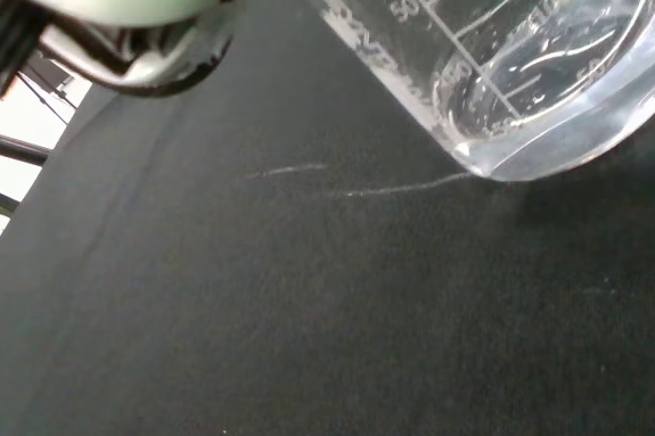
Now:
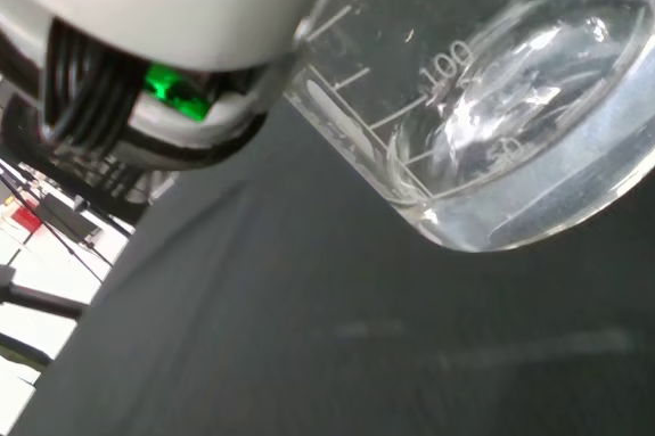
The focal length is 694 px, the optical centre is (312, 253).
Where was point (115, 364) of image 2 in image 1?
[74, 209]
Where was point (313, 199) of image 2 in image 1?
[261, 52]
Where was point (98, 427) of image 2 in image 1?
[58, 265]
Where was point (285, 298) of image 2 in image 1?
[226, 149]
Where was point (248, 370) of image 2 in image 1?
[190, 214]
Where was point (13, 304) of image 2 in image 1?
out of view
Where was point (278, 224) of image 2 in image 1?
[227, 76]
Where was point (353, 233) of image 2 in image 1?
[291, 87]
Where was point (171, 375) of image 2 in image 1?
[123, 218]
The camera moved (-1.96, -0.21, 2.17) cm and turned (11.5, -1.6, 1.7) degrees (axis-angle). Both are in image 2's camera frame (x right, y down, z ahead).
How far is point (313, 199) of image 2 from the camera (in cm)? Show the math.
In image 1: (261, 52)
Lens distortion: small
Corrected for the turn = (261, 52) rotated by (-11.5, 1.6, -1.7) degrees = (278, 198)
Shift in x = 278 - 313 = -35 px
Pixels from centre = 278 - 312 = -34 px
Depth = (focal length * move right - pixels from centre * move ahead) / shift = (694 * (-1.96) - (-34) * 2.17) / (-35) = (-1360.24 - (-73.78)) / (-35) = -1286.46 / (-35) = 36.8 cm
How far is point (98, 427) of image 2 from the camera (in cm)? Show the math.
In image 1: (58, 265)
Lens distortion: small
Corrected for the turn = (58, 265) rotated by (-11.5, 1.6, -1.7) degrees = (76, 413)
Shift in x = 76 - 98 = -22 px
Pixels from centre = 76 - 312 = -236 px
Depth = (focal length * move right - pixels from centre * move ahead) / shift = (694 * (-1.96) - (-236) * 2.17) / (-22) = (-1360.24 - (-512.12)) / (-22) = -848.12 / (-22) = 38.6 cm
